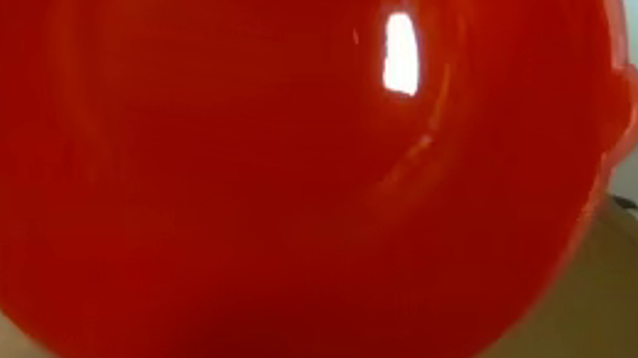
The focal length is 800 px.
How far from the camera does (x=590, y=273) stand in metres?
1.008

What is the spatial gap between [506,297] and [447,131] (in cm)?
1.7

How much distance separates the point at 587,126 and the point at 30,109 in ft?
0.174

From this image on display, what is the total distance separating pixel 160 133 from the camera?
0.079 meters

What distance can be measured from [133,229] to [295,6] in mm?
28

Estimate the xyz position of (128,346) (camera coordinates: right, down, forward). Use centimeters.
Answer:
(-1.9, 1.7, 7.9)

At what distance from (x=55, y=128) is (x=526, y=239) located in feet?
0.153

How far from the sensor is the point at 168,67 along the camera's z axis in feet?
0.258

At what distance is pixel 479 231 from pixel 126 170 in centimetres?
3.5

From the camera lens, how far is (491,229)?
7.7cm

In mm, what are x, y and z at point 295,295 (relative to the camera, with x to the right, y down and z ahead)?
(-2, 11, 80)

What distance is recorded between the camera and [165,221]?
0.080 m

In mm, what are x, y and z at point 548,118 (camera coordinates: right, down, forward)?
(22, -6, 76)

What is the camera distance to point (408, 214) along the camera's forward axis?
0.260 feet

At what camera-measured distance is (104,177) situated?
78mm

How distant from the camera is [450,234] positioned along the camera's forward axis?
3.08 inches

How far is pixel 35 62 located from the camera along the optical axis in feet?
0.247

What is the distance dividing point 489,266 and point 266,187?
0.075 feet
